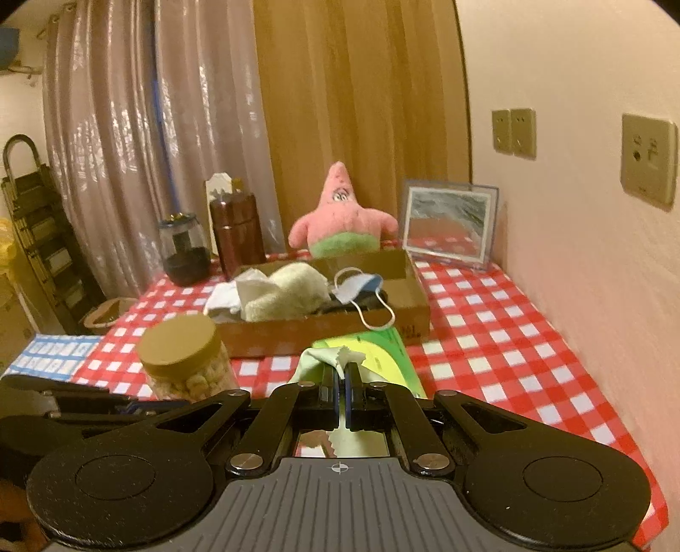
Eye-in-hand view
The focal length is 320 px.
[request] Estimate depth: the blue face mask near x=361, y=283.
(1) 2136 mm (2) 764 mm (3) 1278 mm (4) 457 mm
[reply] 4
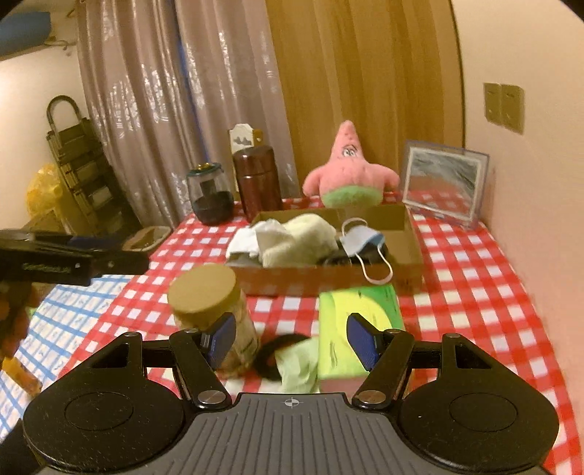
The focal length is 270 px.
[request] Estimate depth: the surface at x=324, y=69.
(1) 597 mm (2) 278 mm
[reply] 1
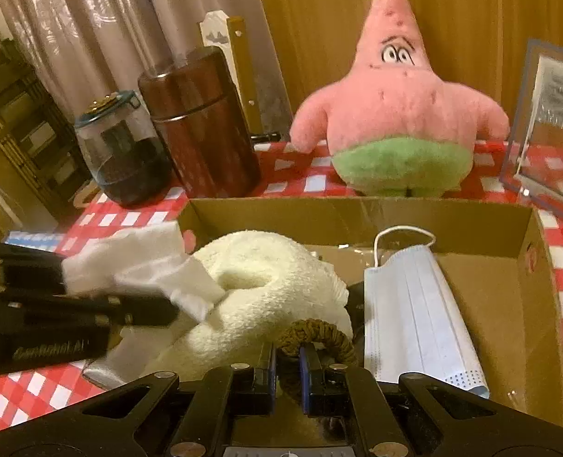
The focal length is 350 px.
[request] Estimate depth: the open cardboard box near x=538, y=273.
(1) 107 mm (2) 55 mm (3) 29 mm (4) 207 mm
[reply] 4
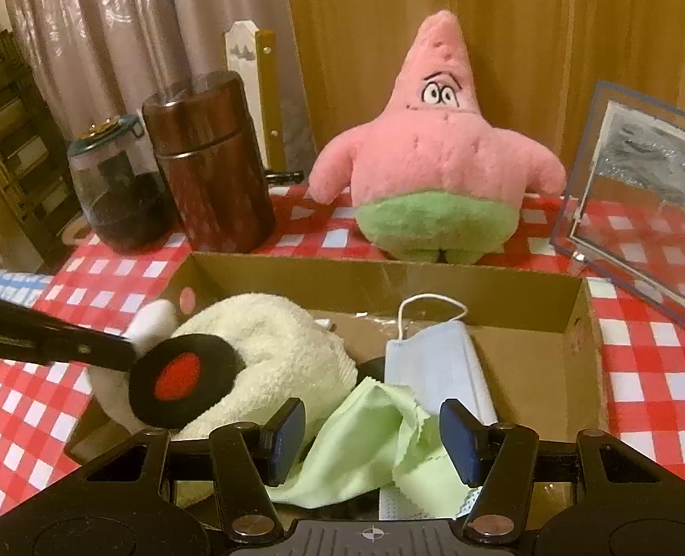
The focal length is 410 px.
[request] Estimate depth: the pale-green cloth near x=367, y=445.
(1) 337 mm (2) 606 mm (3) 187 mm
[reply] 3
